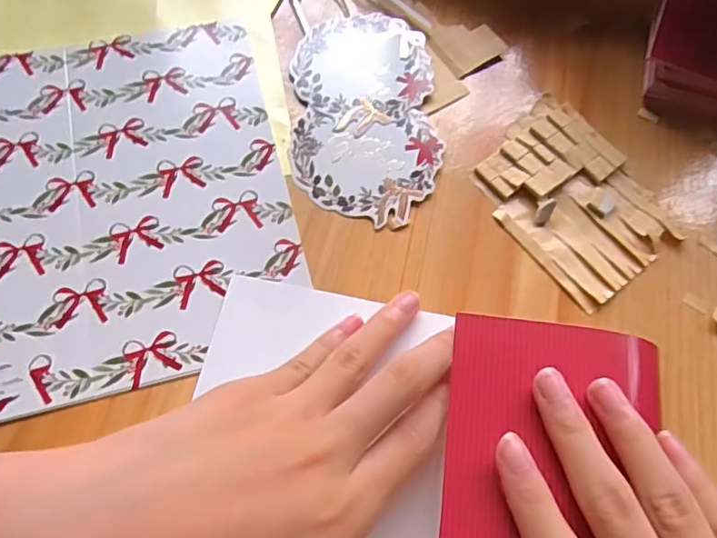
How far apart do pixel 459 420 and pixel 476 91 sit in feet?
0.539

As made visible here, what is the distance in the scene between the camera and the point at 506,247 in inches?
9.09

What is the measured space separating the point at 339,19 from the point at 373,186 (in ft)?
0.331

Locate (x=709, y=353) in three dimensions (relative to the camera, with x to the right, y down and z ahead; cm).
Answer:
(14.3, 3.4, 21.4)

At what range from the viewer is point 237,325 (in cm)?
21.4

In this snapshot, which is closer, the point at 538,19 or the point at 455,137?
the point at 455,137

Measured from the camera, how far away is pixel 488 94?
0.266 m

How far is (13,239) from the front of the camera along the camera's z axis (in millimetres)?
225

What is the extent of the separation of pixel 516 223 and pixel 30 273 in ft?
0.659

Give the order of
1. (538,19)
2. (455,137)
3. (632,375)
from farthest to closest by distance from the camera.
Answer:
(538,19) → (455,137) → (632,375)

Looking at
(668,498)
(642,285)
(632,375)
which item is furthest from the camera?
(642,285)

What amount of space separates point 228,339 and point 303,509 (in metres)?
0.082

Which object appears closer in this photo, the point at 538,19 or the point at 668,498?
the point at 668,498

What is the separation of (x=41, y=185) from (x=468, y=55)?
20.7 cm

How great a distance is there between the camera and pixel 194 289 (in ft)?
0.717

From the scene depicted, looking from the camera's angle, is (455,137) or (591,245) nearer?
(591,245)

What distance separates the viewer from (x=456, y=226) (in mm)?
235

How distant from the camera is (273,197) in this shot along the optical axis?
0.236 m

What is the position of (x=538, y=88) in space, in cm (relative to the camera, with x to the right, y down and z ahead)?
(9.0, -9.0, 26.6)

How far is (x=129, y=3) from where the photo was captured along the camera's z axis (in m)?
0.279

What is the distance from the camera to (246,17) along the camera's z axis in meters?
0.277

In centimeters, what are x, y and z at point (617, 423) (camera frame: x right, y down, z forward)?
(8.5, 5.0, 17.4)

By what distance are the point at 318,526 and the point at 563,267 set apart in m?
0.144
